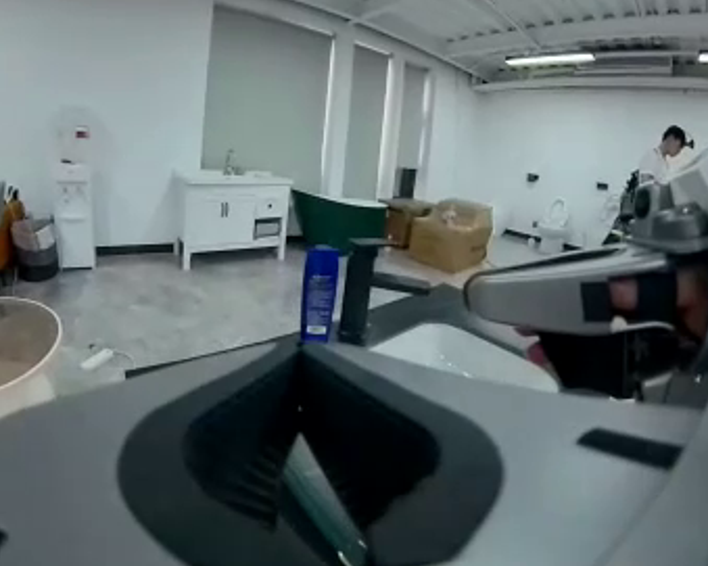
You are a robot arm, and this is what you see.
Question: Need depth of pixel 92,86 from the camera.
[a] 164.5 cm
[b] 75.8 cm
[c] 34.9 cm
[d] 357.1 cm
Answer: a

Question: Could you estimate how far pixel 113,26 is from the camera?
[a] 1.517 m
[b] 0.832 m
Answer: a

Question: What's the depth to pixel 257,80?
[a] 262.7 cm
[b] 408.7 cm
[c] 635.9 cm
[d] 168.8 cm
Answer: a

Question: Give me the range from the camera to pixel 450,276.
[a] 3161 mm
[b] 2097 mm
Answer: a

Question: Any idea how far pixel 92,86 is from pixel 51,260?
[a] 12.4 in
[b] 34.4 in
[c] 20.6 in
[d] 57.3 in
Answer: d

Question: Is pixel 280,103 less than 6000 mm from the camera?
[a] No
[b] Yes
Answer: b

